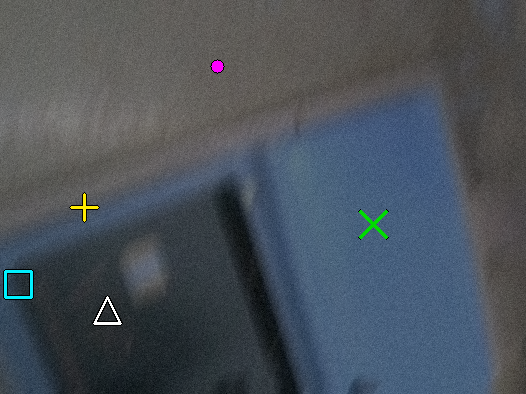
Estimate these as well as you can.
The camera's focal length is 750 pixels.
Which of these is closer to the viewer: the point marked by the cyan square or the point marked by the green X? point marked by the cyan square
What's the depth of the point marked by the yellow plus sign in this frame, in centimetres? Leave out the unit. 16.5
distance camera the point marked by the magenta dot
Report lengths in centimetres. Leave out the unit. 18.4
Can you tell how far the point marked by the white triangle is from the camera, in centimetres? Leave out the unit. 15.8
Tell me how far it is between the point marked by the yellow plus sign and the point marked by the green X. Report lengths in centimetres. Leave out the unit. 7.8
